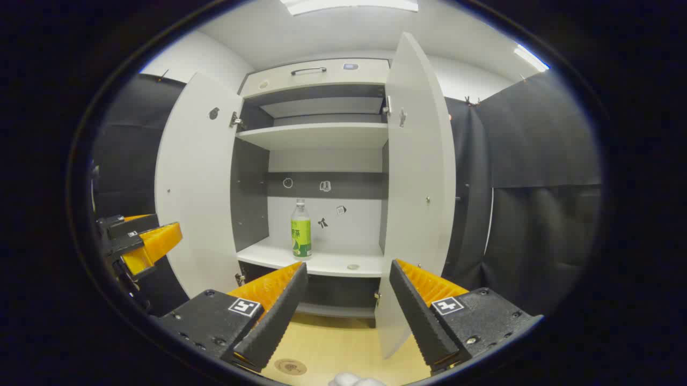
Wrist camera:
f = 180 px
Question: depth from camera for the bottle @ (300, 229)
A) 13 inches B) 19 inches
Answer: B

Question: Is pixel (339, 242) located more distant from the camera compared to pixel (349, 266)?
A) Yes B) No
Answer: A

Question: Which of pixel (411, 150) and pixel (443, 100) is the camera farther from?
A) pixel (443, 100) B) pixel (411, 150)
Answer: B

